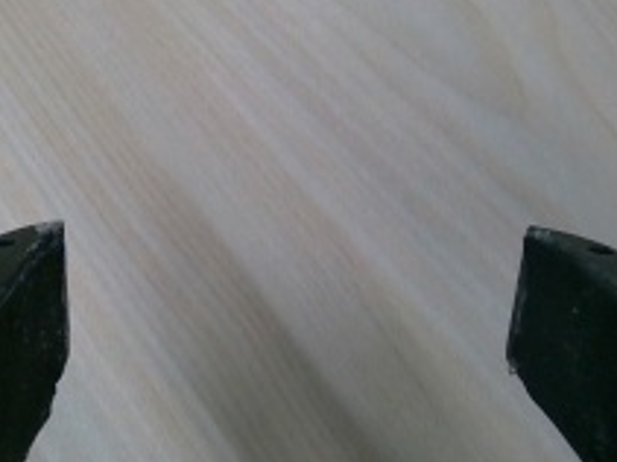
Find the depth of the surface at (352,372). Measure in cm. -> 14.0
What is the depth value of the surface at (159,124)? Measure in cm. -> 14.9
how far away is the surface at (171,437) from the camera in this shot
Measure in cm. -> 13.5
How much is the distance from the surface at (302,80) to the surface at (171,437)? Measure in cm. -> 8.7
